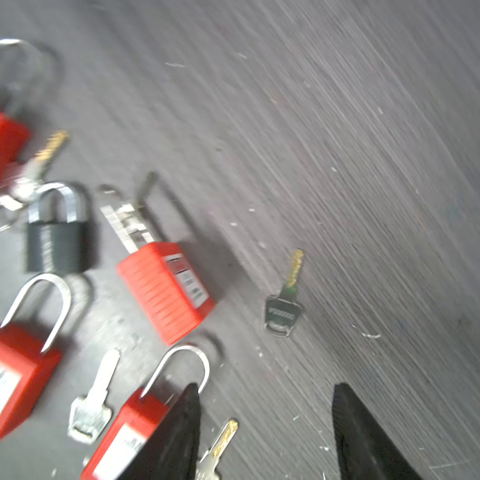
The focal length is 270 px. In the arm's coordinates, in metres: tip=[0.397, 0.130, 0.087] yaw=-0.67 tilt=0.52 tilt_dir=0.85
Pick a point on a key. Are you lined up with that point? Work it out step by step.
Key: pixel (283, 305)
Where the gripper would land: (262, 332)
Error right in the image ~ 0.013 m
Error up in the image ~ 0.016 m
Image right, in the arm's axes = (cos(yaw), sin(yaw)) = (cos(-0.67), sin(-0.67)) = (0.784, -0.621)
Image up, in the arm's axes = (-sin(yaw), cos(yaw)) = (0.621, 0.784)
Move = error right * image right + error up * image up = 0.013 * (0.784, -0.621) + 0.016 * (0.621, 0.784) = (0.020, 0.004) m
Target = tip + move = (0.397, 0.130) + (0.020, 0.004) = (0.417, 0.134) m
Length of the move = sqrt(0.020**2 + 0.004**2) = 0.02040 m
Lined up (within 0.02 m)? 0.02040 >= 0.02, so no
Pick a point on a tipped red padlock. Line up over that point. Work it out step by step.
Tipped red padlock: pixel (168, 291)
Where the gripper would land: (262, 332)
Error right in the image ~ -0.047 m
Error up in the image ~ 0.029 m
Image right, in the arm's axes = (cos(yaw), sin(yaw)) = (cos(-0.67), sin(-0.67)) = (0.784, -0.621)
Image up, in the arm's axes = (-sin(yaw), cos(yaw)) = (0.621, 0.784)
Move = error right * image right + error up * image up = -0.047 * (0.784, -0.621) + 0.029 * (0.621, 0.784) = (-0.019, 0.052) m
Target = tip + move = (0.397, 0.130) + (-0.019, 0.052) = (0.378, 0.182) m
Length of the move = sqrt((-0.019)**2 + 0.052**2) = 0.055 m
Lined up to begin with (within 0.02 m)? 0.055 >= 0.02, so no
